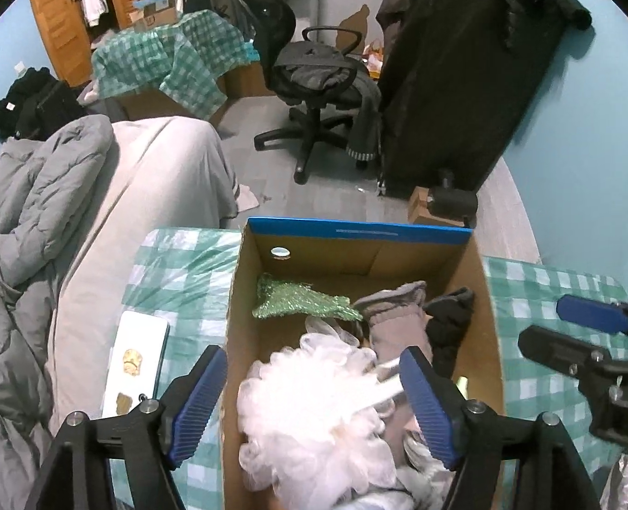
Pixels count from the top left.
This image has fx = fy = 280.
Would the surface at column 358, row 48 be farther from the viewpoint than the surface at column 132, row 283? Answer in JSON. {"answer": true}
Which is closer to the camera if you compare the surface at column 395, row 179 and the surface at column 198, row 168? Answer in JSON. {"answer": "surface at column 198, row 168"}
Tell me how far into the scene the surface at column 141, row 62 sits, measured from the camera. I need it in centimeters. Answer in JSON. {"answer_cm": 96.2}
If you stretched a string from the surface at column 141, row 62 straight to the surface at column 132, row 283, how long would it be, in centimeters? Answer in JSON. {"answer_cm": 134.0}
